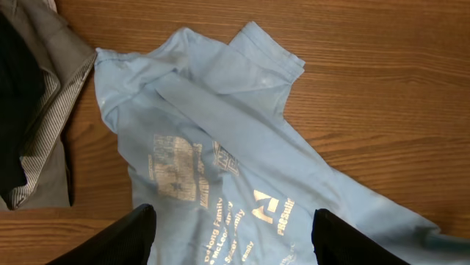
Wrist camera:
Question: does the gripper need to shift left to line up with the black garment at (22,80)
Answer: Yes.

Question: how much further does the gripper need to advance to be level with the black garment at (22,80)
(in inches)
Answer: 4.7 in.

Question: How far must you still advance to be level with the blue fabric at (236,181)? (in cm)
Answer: 19.4 cm.

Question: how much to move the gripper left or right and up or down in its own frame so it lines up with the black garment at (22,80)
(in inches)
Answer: 6.8 in to the left, 1.0 in up.

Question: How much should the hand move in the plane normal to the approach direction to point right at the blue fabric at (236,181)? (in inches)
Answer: 0.1 in to the right, 5.2 in down.

